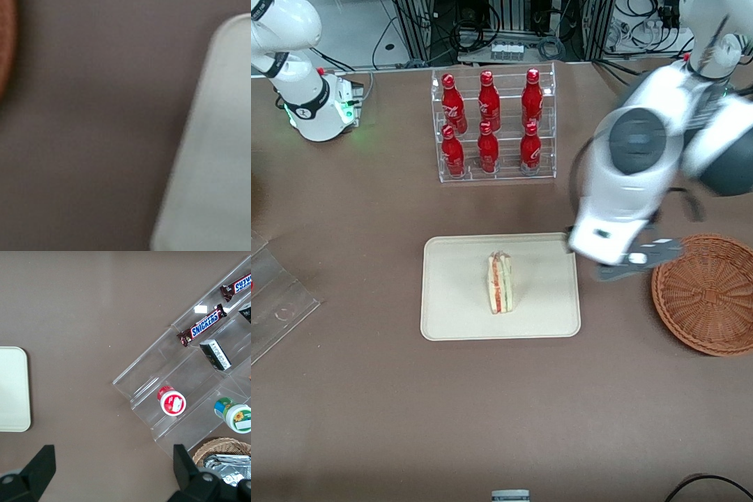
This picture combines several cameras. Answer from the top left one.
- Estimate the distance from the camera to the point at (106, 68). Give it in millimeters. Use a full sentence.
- From the look of it, the point at (106, 68) is 478mm from the camera.
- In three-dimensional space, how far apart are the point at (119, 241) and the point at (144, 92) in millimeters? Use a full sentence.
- The Euclidean distance from the point at (119, 241) to the point at (144, 92) measures 156mm.
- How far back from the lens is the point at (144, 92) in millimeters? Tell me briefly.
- The point at (144, 92) appears at a camera distance of 479mm.
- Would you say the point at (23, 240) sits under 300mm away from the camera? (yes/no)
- no
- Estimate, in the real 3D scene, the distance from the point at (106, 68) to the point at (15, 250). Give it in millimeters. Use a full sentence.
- distance from the point at (106, 68) to the point at (15, 250) is roughly 217mm
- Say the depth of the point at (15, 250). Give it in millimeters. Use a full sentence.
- The distance from the camera to the point at (15, 250) is 532mm.
